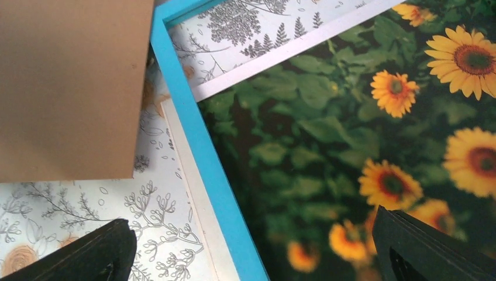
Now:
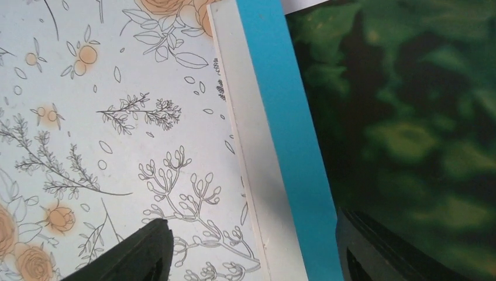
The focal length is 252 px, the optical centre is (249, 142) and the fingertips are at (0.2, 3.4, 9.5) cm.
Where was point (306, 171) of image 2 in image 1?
[216, 178]
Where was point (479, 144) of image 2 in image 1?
[307, 147]
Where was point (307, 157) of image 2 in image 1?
[215, 170]
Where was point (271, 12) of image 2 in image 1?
[188, 101]
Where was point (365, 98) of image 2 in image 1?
[246, 134]
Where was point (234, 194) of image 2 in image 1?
[183, 203]
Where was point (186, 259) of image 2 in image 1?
[156, 254]
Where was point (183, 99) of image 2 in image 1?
[150, 153]
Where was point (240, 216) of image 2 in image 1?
[188, 216]
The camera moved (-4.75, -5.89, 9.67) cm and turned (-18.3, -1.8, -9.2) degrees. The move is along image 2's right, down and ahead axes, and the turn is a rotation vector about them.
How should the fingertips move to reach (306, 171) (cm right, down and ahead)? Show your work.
In image 1: (216, 178)
Lens distortion: small
Without the rotation = (216, 178) rotated by (18.3, 1.8, 9.2) degrees = (225, 92)
Parallax in x = 225 − 306 = -81 px
Pixels from centre = 225 − 249 = -24 px
Depth = (focal length × move right − pixels from centre × move ahead) / parallax = (252 × (-4.75) − (-24) × 9.67) / (-81) = (-1197 − (-232.08)) / (-81) = -964.92 / (-81) = 11.9 cm
Right of the camera = (x − centre x) × depth / focal length = (306 − 249) × 11.9 / 252 = 2.7 cm
Down from the camera = (y − centre y) × depth / focal length = (171 − 142) × 11.9 / 252 = 1.4 cm
Offset = (right, down, depth) − fingertips = (2.7, 1.4, 11.9) − (0.2, 3.4, 9.5) = (2.5, -2.0, 2.4) cm
Between the fingers? no
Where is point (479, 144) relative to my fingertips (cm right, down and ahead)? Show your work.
In image 1: (307, 147)
Lens distortion: small
Without the rotation = (307, 147) rotated by (18.3, 1.8, 9.2) degrees = (323, 75)
Parallax in x = 323 − 479 = -156 px
Pixels from centre = 323 − 249 = 74 px
Depth = (focal length × move right − pixels from centre × move ahead) / parallax = (252 × (-4.75) − 74 × 9.67) / (-156) = (-1197 − 715.58) / (-156) = -1912.58 / (-156) = 12.3 cm
Right of the camera ≈ 11.4 cm
Down from the camera ≈ 0.1 cm
Offset = (right, down, depth) − fingertips = (11.4, 0.1, 12.3) − (0.2, 3.4, 9.5) = (11.2, -3.3, 2.8) cm
Between the fingers? no
